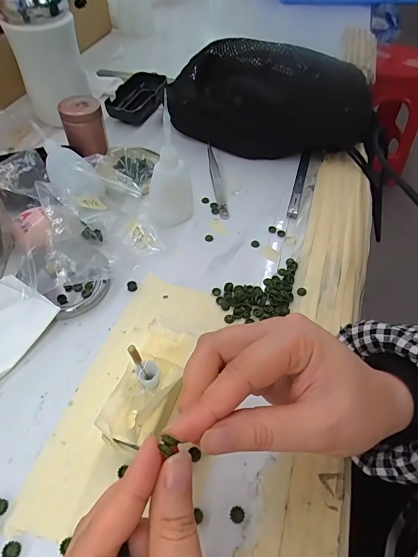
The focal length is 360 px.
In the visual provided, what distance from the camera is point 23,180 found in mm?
363

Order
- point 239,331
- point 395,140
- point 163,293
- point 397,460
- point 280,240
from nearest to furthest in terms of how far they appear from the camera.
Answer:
1. point 239,331
2. point 397,460
3. point 163,293
4. point 280,240
5. point 395,140

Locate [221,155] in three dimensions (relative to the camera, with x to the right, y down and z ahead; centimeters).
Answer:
(1.6, -15.6, 44.9)

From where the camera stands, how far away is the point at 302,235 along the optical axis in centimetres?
36.5

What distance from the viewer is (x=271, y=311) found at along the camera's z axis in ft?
1.004

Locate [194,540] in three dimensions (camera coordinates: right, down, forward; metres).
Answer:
(-0.006, 0.104, 0.141)

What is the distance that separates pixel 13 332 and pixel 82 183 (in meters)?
0.162

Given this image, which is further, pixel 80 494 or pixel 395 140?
pixel 395 140

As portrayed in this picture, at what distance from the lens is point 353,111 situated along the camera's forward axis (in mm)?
409

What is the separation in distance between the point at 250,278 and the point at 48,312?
0.176 m

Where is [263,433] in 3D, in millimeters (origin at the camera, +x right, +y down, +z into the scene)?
(25, 71, 162)

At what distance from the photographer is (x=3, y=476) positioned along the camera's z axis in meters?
0.228

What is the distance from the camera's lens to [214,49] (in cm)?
42.7

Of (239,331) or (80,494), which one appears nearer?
(239,331)

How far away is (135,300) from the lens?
31.3 centimetres

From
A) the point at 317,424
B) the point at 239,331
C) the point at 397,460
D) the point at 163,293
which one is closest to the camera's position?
the point at 317,424

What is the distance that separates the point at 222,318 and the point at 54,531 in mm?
180

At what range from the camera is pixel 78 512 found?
218mm

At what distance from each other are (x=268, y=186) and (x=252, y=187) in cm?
1.9

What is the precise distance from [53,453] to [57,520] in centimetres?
3.9

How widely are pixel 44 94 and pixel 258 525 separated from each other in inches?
19.81

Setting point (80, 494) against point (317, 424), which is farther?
point (80, 494)

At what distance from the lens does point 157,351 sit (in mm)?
248
